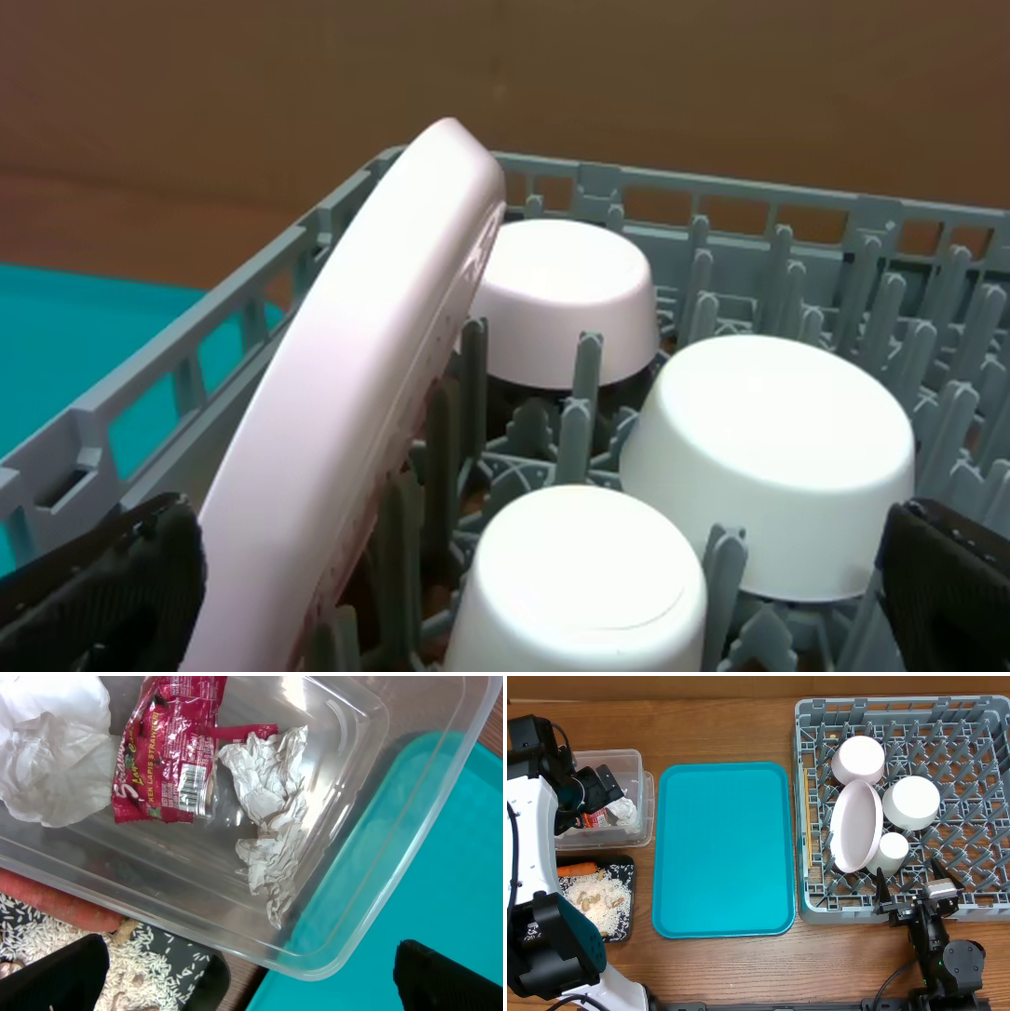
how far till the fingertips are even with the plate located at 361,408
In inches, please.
1.7 in.

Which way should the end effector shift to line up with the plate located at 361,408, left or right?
Left.

